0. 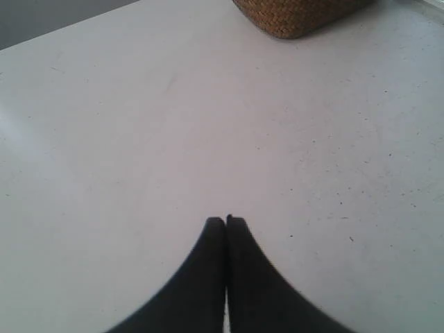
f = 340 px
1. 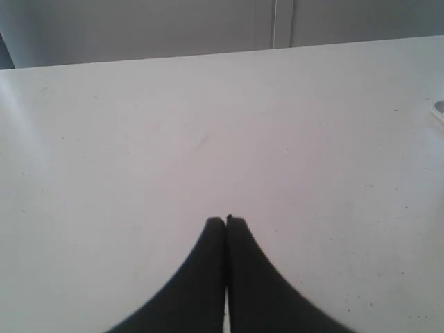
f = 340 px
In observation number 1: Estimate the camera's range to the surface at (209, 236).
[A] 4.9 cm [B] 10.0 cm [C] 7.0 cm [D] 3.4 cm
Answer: B
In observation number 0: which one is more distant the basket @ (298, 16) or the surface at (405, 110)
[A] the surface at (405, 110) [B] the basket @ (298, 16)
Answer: B
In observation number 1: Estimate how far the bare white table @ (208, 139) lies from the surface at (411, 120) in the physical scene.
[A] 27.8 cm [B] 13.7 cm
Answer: A
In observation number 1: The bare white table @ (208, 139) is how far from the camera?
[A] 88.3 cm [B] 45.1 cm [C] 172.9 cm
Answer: B
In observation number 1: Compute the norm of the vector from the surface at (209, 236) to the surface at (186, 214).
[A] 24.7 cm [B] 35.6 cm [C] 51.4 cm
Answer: A
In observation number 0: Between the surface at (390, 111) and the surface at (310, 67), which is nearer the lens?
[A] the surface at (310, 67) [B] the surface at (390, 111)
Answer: B
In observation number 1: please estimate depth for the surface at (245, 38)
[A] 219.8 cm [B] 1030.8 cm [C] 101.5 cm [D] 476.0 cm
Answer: C
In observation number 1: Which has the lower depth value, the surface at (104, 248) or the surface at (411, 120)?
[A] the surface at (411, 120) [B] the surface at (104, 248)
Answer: B
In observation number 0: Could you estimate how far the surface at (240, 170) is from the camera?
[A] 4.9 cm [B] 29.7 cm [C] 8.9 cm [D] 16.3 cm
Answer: B
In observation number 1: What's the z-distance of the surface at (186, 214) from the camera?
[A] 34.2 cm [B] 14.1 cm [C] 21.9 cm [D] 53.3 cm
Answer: A
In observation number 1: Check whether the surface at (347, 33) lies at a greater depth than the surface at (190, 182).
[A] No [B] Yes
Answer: B
